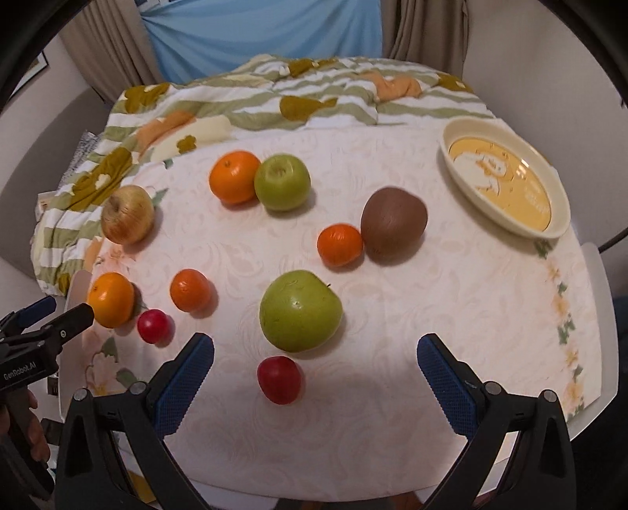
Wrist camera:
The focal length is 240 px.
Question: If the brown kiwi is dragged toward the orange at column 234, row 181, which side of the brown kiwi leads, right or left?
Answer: Left

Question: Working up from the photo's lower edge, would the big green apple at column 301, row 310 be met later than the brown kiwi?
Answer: No

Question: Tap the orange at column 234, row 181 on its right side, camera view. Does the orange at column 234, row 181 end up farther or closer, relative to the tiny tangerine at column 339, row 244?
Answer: Farther

